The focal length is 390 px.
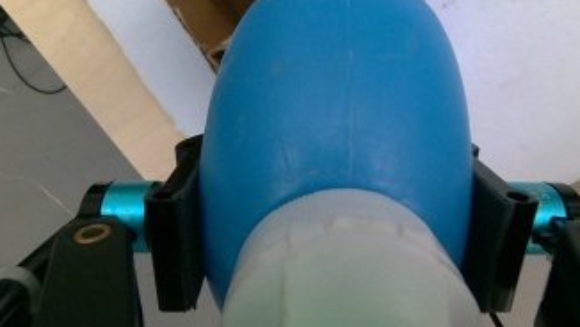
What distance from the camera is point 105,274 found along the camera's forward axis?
0.061 m

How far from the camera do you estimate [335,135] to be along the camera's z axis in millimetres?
77

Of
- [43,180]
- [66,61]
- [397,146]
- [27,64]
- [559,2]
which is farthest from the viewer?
[43,180]

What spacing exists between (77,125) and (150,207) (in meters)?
1.337

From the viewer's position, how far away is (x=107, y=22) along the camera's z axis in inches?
15.08

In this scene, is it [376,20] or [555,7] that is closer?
[376,20]

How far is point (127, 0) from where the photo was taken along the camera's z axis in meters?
0.373

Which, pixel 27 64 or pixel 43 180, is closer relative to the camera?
pixel 27 64

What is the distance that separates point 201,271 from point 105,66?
39.0cm

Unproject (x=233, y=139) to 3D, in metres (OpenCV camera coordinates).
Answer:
(-0.012, -0.005, 0.082)

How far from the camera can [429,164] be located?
8.0 centimetres

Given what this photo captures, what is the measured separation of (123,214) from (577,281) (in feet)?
0.286

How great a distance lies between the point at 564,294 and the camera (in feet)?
0.230

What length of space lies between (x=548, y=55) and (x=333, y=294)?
393 millimetres

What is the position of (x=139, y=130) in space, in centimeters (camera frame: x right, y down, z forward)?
(-17.0, -3.7, 43.6)

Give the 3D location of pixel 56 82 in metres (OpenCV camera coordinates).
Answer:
(-0.732, -0.253, 1.191)

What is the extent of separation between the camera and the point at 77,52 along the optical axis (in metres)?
0.412

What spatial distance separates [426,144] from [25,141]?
150.2 centimetres

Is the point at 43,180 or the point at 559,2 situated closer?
the point at 559,2

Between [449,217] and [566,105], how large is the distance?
1.212 ft

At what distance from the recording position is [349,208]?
0.066 m

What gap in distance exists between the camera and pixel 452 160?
84 millimetres

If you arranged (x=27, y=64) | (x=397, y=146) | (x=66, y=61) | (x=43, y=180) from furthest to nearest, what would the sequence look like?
(x=43, y=180) > (x=27, y=64) > (x=66, y=61) > (x=397, y=146)
